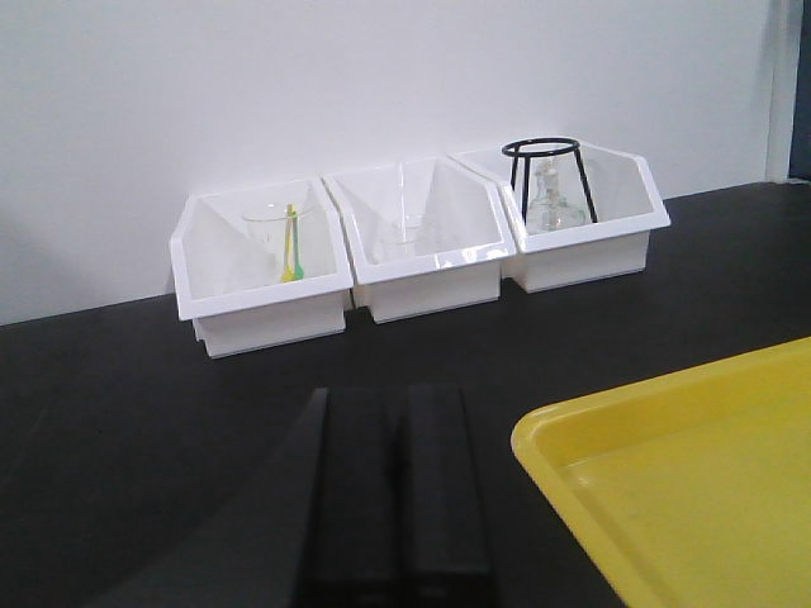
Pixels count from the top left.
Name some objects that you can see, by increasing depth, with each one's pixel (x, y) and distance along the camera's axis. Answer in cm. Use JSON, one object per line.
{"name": "yellow plastic tray", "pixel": [691, 488], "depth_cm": 36.8}
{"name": "white plastic bin", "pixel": [627, 202], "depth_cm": 65.8}
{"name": "yellow green stirring stick", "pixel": [288, 275], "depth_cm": 68.3}
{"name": "white plastic bin", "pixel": [232, 291], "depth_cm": 70.0}
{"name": "clear glass flask", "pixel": [549, 210], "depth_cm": 70.2}
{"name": "black metal ring stand", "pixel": [512, 150], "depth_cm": 72.6}
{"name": "clear beaker", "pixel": [269, 224], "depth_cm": 74.1}
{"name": "white plastic bin", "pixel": [430, 234], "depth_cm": 77.0}
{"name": "clear beaker", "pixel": [407, 238], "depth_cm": 77.6}

